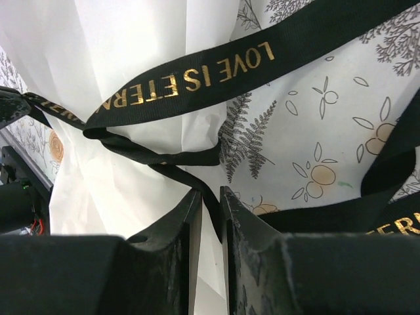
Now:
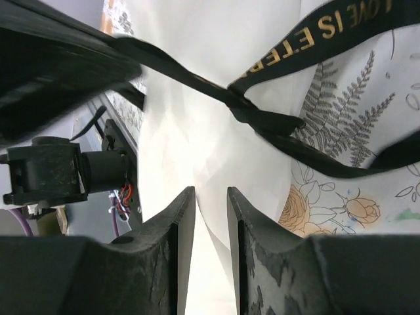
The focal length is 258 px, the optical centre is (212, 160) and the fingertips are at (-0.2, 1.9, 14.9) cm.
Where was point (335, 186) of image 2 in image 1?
[240, 195]
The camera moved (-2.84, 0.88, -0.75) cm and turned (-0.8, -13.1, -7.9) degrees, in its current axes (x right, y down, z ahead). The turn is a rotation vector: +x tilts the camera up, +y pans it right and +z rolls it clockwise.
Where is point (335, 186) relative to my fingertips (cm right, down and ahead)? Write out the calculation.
In image 1: (240, 195)
Lens distortion: small
Corrected for the turn = (240, 195) rotated by (0.8, 13.1, 7.9) degrees = (297, 201)
Disparity in x = 297 − 335 = -38 px
Pixels from centre = 297 − 212 = 85 px
Depth = (focal length × move right − pixels from centre × move ahead) ÷ disparity = (258 × (-2.84) − 85 × (-0.75)) ÷ (-38) = (-732.72 − (-63.75)) ÷ (-38) = -668.97 ÷ (-38) = 17.6 cm
Right of the camera = (x − centre x) × depth ÷ focal length = (335 − 212) × 17.6 ÷ 258 = 8.4 cm
Down from the camera = (y − centre y) × depth ÷ focal length = (186 − 160) × 17.6 ÷ 258 = 1.8 cm
Offset = (right, down, depth) − fingertips = (8.4, 1.8, 17.6) − (-0.2, 1.9, 14.9) = (8.6, -0.1, 2.7) cm
Would closing now pinch that exact spot? no
